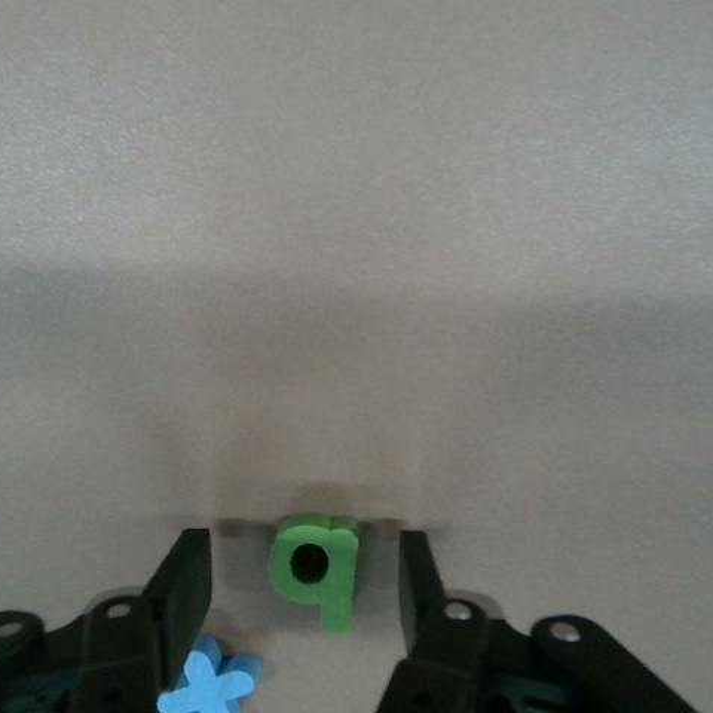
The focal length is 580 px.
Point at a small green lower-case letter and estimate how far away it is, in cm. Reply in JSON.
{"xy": [312, 565], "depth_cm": 16.1}
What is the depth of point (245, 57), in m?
0.138
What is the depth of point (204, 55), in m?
0.138
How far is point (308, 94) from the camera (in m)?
0.140
